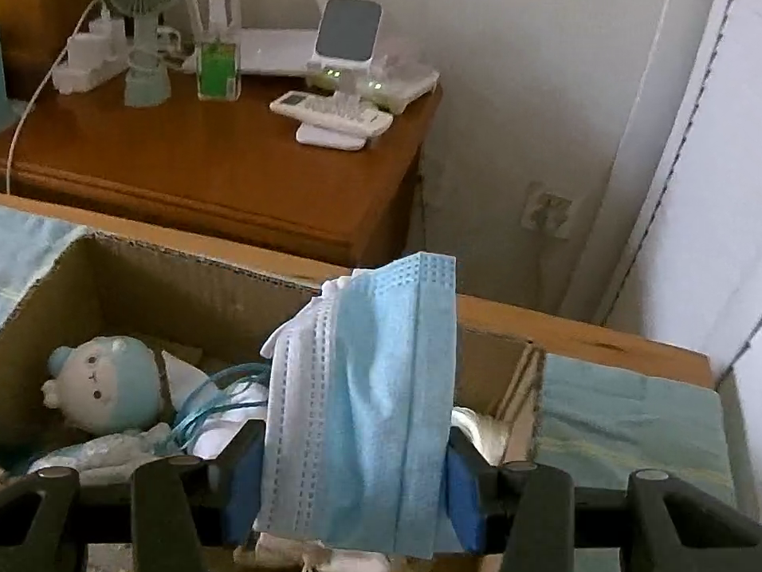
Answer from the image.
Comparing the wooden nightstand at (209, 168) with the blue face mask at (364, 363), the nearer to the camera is the blue face mask.
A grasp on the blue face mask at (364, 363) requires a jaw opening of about 1.6 inches.
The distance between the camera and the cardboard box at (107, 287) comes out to 11.5 inches.
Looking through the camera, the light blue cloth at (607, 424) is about 11.7 inches away.
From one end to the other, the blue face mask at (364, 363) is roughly 2.6 inches.
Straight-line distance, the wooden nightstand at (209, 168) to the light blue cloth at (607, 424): 17.3 inches.
